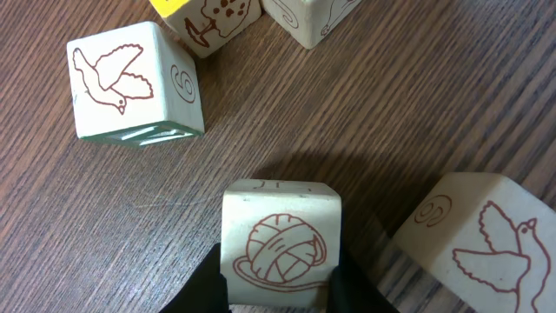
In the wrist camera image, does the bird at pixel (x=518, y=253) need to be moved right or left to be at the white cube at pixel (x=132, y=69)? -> left
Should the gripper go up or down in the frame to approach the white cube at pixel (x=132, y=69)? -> up
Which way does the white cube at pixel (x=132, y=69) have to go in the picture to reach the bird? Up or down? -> down
